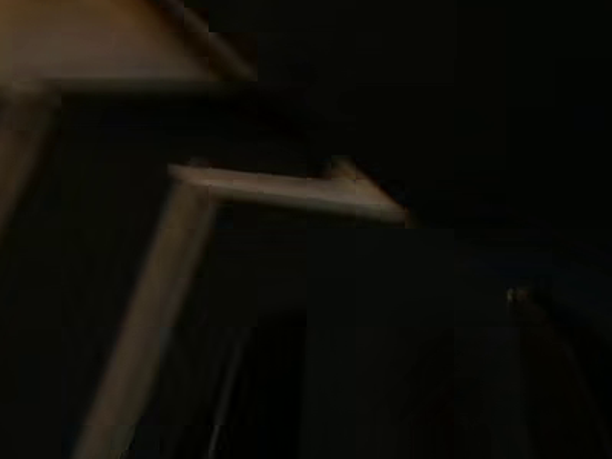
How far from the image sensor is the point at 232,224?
100.8 cm

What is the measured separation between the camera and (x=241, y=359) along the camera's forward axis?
9.0cm

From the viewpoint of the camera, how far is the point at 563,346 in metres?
0.089

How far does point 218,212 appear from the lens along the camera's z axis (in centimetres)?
103.8
